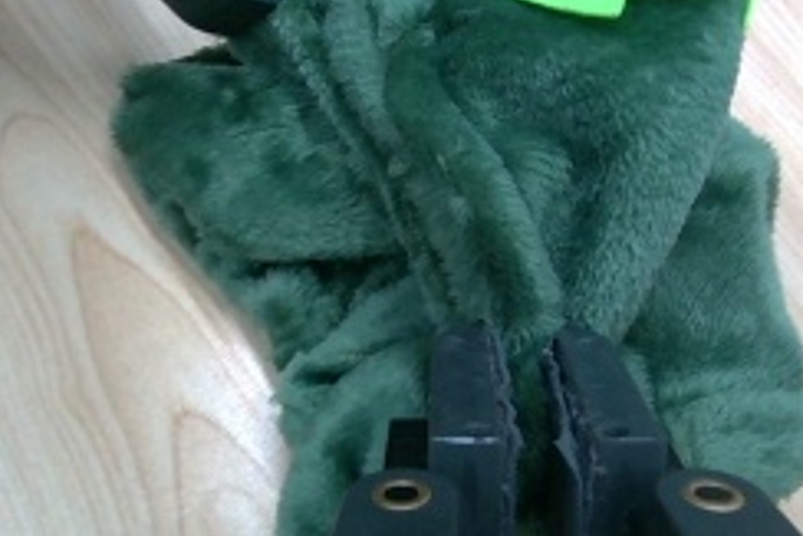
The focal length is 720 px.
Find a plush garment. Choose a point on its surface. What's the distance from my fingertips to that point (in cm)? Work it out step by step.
Where the fingertips would meet: pixel (512, 390), depth ≈ 11.2 cm
Plush garment: pixel (445, 156), depth ≈ 10.6 cm
Forward = object depth - fingertip depth = 10.6 - 11.2 = -0.6 cm
Right of the fingertips ≈ -1.0 cm
Down from the fingertips ≈ -3.5 cm
Total distance = √(forward² + right² + down²) = √((-0.6)² + (-1.0)² + (-3.5)²) = 3.7 cm
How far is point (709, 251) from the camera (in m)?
0.13
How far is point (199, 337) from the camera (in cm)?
16.5
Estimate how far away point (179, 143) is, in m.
0.16
